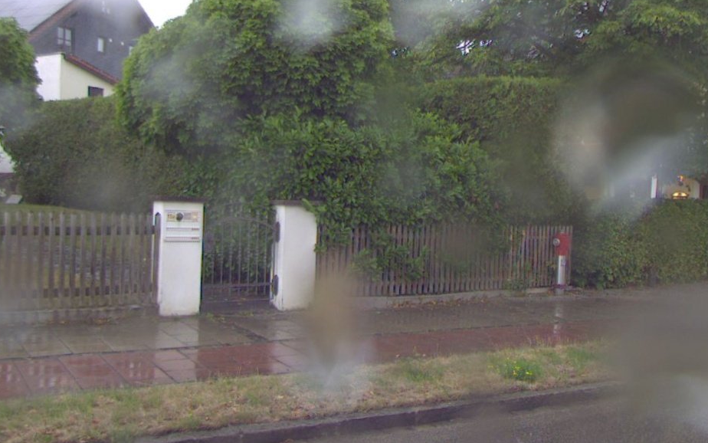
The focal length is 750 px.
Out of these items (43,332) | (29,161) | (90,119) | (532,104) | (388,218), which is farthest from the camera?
(29,161)

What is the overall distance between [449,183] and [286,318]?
3154mm

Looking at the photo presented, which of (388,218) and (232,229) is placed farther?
(388,218)

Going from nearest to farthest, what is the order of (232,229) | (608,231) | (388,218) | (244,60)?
(244,60)
(232,229)
(388,218)
(608,231)

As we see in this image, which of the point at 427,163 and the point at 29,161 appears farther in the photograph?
the point at 29,161

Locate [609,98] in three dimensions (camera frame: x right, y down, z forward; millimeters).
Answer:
(4311, -1996, 12782)

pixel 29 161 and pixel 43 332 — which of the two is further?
pixel 29 161

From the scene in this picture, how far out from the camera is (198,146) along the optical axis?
10.8 metres

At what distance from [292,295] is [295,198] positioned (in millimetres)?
1168

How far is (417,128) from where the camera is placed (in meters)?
11.5

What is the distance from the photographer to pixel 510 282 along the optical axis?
12141 millimetres

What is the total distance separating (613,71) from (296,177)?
6841 mm

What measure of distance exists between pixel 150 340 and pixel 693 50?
10.2 meters

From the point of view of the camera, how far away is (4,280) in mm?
7710

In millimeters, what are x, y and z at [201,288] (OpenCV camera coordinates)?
(-1888, 799, 9352)

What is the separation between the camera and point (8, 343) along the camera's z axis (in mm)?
7670

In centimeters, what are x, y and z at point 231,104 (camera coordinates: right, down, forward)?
(-158, -144, 965)

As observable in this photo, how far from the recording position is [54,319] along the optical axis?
7.82 metres

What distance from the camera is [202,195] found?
10.2 metres

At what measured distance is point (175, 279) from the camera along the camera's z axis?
8645 mm

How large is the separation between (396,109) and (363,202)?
339cm

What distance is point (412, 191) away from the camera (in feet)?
34.8

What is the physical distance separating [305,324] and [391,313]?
1349 mm
